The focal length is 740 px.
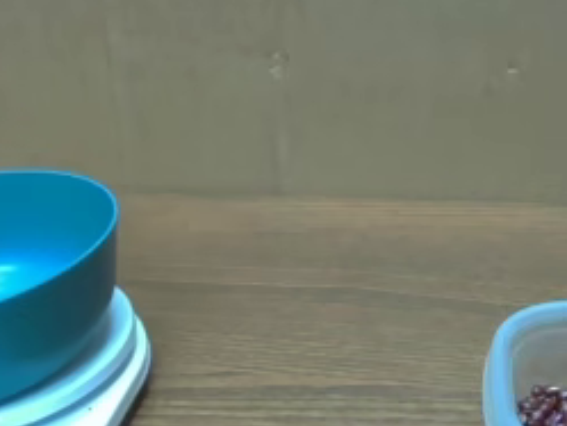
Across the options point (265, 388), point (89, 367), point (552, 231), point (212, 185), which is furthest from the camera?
point (212, 185)

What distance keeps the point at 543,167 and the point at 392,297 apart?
0.640 ft

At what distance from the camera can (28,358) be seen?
13.36 inches

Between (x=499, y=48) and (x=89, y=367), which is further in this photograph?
(x=499, y=48)

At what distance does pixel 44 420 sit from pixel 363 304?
21.1 cm

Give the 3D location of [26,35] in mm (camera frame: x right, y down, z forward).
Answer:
(-226, -157, 664)

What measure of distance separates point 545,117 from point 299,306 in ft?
0.840

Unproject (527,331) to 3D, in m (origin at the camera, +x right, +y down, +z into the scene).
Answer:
(0.108, 0.052, 0.322)

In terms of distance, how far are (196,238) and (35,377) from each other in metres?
0.254

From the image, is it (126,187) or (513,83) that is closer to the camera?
(513,83)

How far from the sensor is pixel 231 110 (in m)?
0.643

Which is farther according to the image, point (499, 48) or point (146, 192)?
point (146, 192)

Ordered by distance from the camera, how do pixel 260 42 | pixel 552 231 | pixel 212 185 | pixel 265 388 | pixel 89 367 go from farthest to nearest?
pixel 212 185, pixel 260 42, pixel 552 231, pixel 265 388, pixel 89 367

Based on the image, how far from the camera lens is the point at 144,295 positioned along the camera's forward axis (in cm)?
51.4

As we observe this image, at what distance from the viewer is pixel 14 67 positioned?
678 mm

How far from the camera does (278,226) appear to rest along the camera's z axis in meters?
0.598

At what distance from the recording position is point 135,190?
0.693 meters

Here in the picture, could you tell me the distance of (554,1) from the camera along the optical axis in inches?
21.33

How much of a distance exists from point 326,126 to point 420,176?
8.9cm

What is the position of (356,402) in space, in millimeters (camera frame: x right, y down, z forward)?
(39, 101, 395)

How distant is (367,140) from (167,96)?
180 millimetres

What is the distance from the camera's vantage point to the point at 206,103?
0.646 m

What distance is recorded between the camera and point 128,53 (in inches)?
25.44
